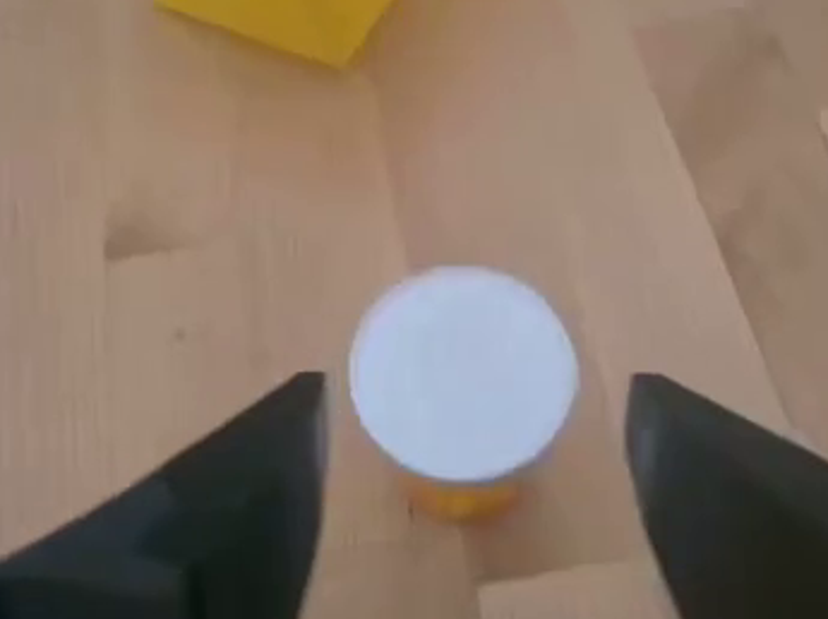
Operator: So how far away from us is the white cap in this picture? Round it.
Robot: Around 16 centimeters
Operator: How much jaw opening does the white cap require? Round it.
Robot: Around 5 centimeters
